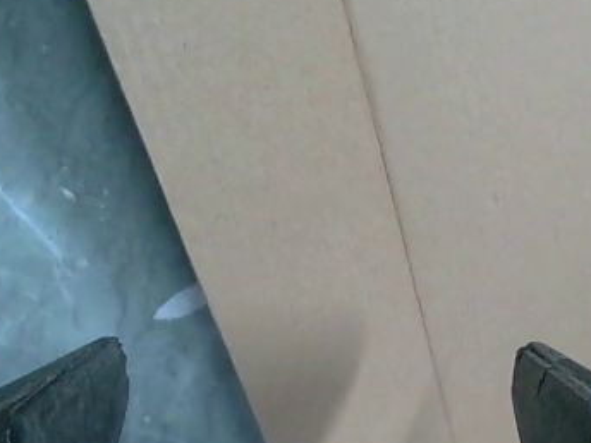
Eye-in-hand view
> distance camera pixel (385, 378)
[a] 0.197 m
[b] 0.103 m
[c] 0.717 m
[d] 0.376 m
a
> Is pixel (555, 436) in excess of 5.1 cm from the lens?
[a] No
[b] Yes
b
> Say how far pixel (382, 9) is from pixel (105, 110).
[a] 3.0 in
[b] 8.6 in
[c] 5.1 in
a
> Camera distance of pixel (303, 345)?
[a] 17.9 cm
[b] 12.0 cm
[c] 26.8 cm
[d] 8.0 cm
a
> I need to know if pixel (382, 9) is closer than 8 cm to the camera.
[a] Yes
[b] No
b
